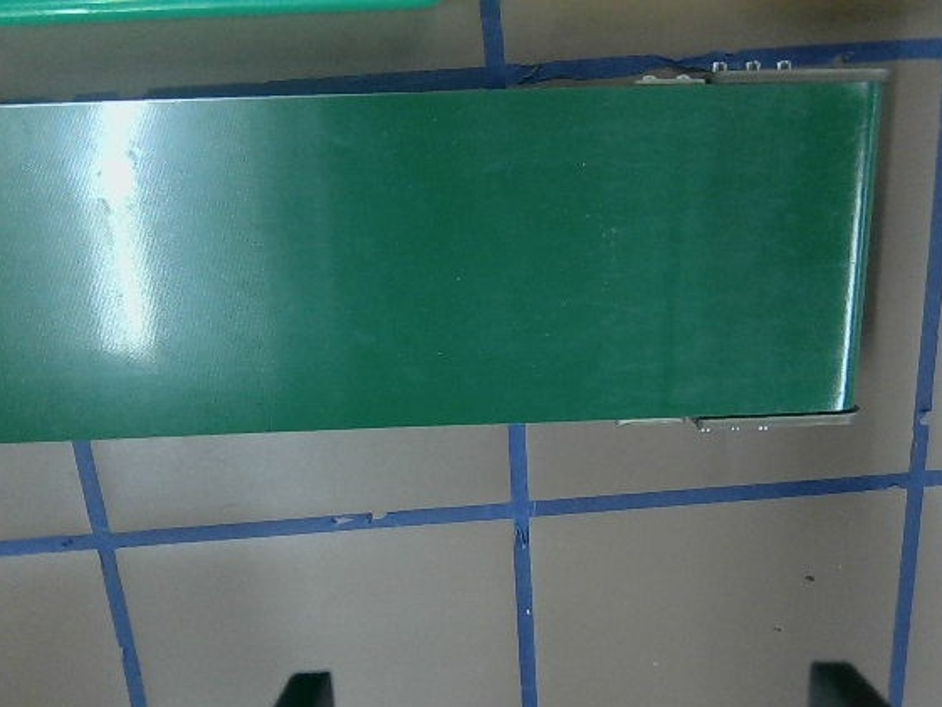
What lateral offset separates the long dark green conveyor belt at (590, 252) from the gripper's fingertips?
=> 2.4 cm to the right or so.
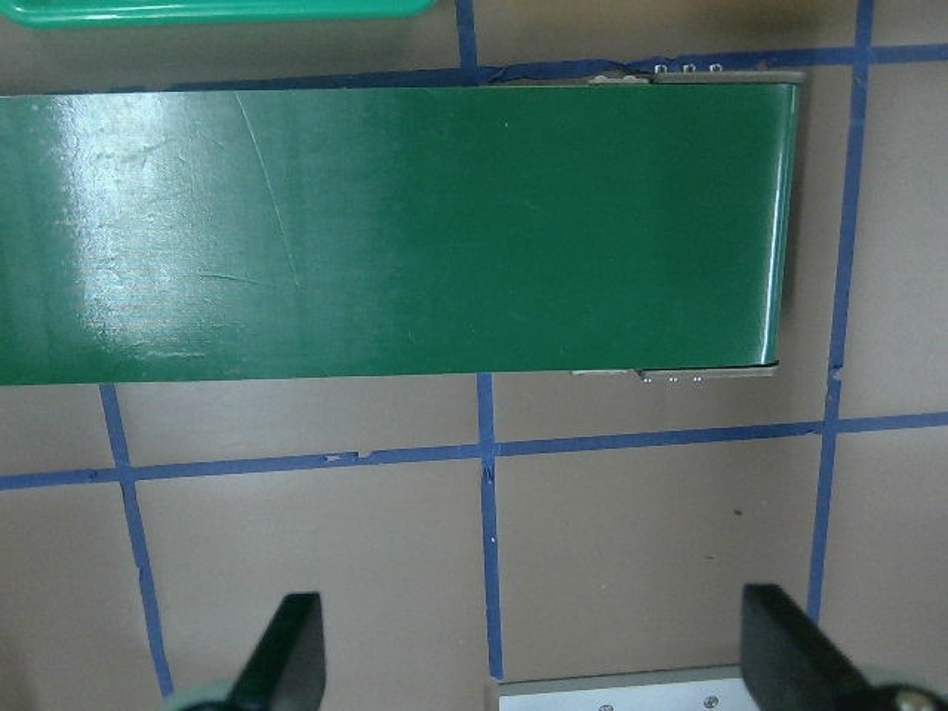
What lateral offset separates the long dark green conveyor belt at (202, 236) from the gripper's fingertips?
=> 15.6 cm to the left or so.
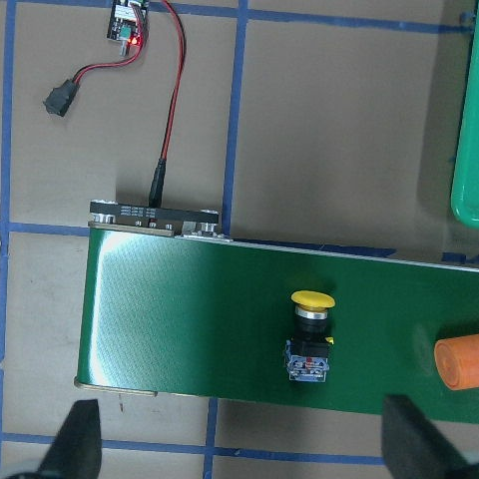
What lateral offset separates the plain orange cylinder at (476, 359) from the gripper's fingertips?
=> 23.3 cm to the right or so.
